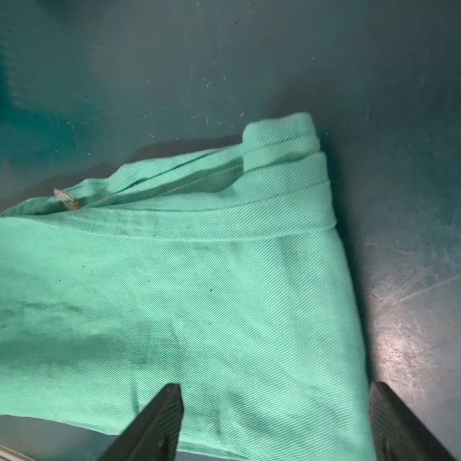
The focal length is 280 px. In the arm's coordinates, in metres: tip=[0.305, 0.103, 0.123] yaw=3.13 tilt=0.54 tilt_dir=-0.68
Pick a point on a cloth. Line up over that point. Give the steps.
Cloth: pixel (152, 278)
Spot straight below the gripper: (325, 314)
Error right in the picture: about -0.146 m
Error up in the picture: about 0.006 m
Picture right, in the arm's axes = (cos(yaw), sin(yaw)) = (cos(3.13), sin(3.13)) = (-1.000, 0.012)
Picture up, in the arm's axes = (-sin(yaw), cos(yaw)) = (-0.012, -1.000)
Move = error right * picture right + error up * picture up = -0.146 * (-1.000, 0.012) + 0.006 * (-0.012, -1.000) = (0.146, -0.008) m
Goal = tip + move = (0.305, 0.103) + (0.146, -0.008) = (0.451, 0.095) m
Distance to move = sqrt(0.146^2 + (-0.008)^2) = 0.146 m
Lined up already (within 0.02 m)? 0.146 >= 0.02, so no
